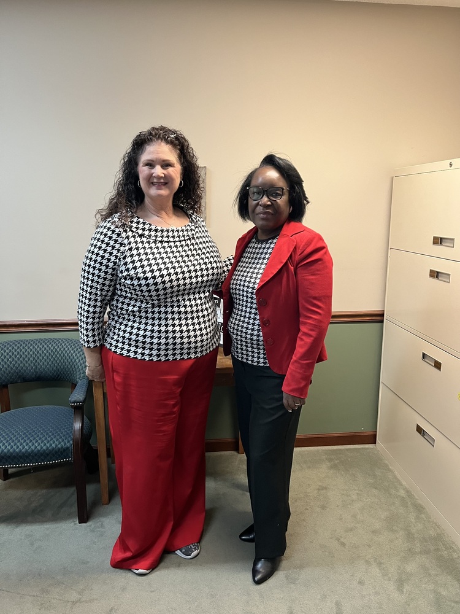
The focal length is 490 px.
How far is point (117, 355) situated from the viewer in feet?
5.90

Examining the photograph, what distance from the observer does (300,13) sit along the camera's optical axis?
8.11 feet

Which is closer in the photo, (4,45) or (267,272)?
(267,272)

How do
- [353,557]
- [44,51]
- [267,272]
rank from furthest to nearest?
[44,51] → [353,557] → [267,272]

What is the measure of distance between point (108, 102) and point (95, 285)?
119 centimetres

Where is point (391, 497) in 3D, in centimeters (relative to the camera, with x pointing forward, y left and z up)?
(243, -79, -94)

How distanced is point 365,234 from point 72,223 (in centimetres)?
158

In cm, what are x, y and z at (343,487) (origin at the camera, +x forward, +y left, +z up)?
(252, -58, -92)

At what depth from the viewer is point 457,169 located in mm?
2092

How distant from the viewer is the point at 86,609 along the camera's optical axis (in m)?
1.75

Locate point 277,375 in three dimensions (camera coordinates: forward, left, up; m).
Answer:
(1.76, -0.17, -0.24)

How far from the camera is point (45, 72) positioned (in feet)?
7.84

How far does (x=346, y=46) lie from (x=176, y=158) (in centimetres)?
133

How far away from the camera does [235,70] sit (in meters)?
2.49

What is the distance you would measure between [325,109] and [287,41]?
0.38 m

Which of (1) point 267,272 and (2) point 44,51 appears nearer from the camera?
(1) point 267,272

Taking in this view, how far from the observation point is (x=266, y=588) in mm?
1859

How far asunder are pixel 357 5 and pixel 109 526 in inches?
110

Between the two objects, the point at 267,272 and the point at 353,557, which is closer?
the point at 267,272

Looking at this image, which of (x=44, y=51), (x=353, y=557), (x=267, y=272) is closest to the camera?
(x=267, y=272)

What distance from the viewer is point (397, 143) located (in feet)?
8.71

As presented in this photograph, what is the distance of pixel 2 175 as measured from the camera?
2459 mm

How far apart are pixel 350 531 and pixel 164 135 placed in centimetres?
183
